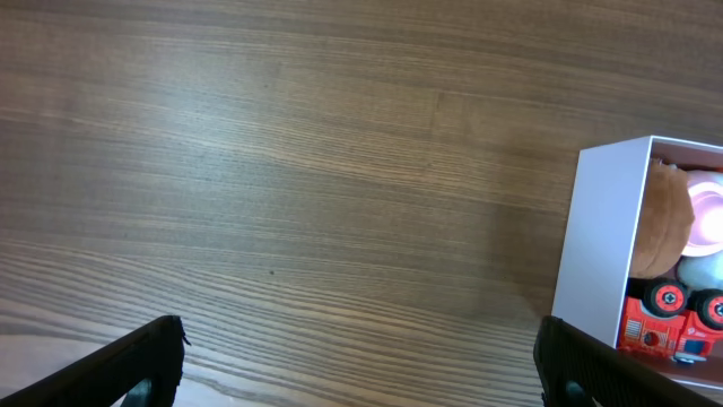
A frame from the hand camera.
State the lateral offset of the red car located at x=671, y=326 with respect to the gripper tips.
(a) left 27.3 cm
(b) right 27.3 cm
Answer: (b)
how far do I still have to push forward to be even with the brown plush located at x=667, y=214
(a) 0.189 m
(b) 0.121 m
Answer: (a)
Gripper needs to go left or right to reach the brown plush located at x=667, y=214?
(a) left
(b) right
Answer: (b)
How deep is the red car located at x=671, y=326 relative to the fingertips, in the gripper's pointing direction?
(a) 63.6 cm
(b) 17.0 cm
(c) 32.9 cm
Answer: (b)
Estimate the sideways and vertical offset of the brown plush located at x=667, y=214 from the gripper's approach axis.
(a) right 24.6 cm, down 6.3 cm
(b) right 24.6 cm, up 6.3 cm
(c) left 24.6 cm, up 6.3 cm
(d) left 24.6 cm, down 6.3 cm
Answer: (a)
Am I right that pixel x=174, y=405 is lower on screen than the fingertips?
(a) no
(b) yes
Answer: (b)
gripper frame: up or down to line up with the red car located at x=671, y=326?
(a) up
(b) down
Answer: (b)
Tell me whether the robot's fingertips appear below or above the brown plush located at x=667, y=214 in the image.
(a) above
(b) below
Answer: (b)
